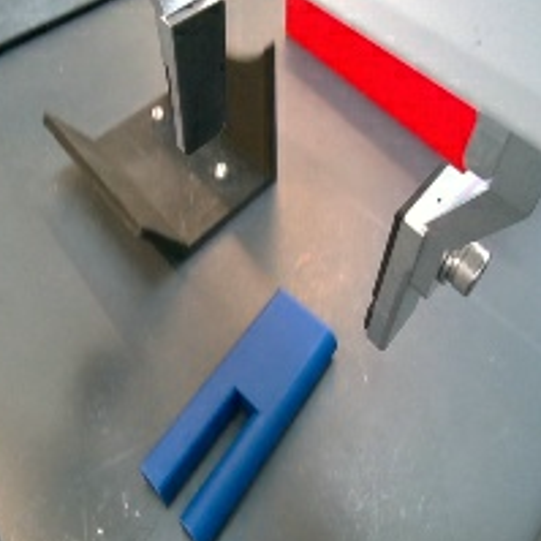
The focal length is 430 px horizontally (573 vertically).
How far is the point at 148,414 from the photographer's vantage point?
21.2 cm

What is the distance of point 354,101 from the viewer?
0.349 metres

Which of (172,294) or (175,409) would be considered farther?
(172,294)

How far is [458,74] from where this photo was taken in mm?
69

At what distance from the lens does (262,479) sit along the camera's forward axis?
0.638ft

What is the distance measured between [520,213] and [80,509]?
19.3 centimetres

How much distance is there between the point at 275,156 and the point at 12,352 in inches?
7.27

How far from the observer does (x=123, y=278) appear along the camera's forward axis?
259 millimetres

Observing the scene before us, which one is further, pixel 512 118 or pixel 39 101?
pixel 39 101

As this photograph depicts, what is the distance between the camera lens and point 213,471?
0.184 metres

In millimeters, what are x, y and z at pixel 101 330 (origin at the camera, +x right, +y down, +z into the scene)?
(-97, 26, 239)

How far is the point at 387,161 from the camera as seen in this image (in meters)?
0.310

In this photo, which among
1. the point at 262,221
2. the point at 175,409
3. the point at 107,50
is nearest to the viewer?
the point at 175,409

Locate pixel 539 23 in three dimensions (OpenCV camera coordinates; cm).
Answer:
(3.6, -2.5, 5.9)

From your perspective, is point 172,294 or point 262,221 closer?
point 172,294

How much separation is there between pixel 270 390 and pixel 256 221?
105 mm

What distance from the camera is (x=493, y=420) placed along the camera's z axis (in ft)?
0.683

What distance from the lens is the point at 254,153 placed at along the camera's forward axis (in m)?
0.298

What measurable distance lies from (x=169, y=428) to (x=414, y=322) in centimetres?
13.9

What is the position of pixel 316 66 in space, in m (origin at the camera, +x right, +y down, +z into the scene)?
(0.040, -0.133, 0.378)

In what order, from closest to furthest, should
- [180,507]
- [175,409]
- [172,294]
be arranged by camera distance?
[180,507]
[175,409]
[172,294]

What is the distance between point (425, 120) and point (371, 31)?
25.6 cm
